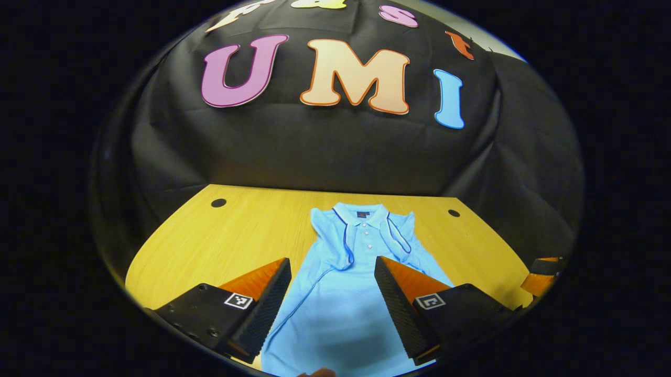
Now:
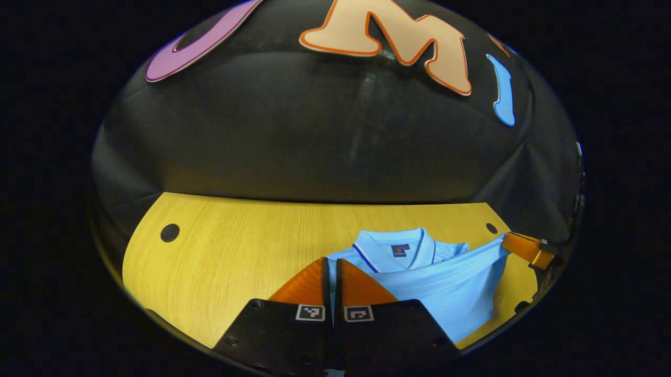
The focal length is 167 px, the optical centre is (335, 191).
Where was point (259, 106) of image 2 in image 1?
[283, 134]
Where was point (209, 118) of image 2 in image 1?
[256, 137]
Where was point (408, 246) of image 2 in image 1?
[368, 213]
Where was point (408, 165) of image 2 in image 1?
[368, 165]
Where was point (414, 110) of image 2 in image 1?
[365, 132]
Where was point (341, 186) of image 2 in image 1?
[328, 178]
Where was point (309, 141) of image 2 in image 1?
[309, 152]
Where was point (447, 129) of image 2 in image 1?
[390, 139]
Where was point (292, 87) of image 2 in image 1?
[299, 125]
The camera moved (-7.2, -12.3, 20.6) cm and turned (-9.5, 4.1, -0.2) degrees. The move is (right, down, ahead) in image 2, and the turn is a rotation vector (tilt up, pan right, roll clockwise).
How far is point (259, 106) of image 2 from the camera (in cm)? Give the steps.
In image 1: (283, 134)
Lens distortion: too large to triangulate
Depth ≈ 18.8 cm
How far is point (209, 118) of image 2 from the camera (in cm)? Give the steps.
In image 1: (256, 137)
Lens distortion: too large to triangulate
Depth ≈ 17.7 cm
